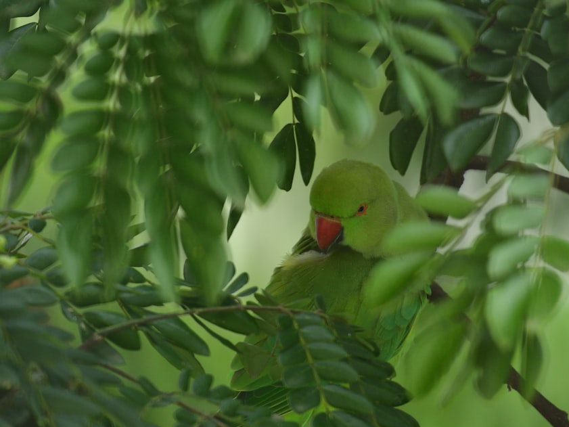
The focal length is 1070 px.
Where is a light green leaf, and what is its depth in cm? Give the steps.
Pixel: (507, 309)
Edges: (500, 347), (516, 274)
Span in the image = √((516 - 500)² + (347 - 274)²) = 75 px
Actual span ≈ 2.6 cm
Distance = focal length × actual span / span in the image = 1070 × 2.6 / 75 = 37.1 cm
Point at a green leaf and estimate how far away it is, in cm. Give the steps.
Pixel: (418, 237)
Edges: (383, 243), (459, 230)
Span in the image = √((459 - 383)² + (243 - 230)²) = 77 px
Actual span ≈ 2.9 cm
Distance = focal length × actual span / span in the image = 1070 × 2.9 / 77 = 40.3 cm
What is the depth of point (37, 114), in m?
0.441
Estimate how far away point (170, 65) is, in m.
0.425
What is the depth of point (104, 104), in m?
0.430
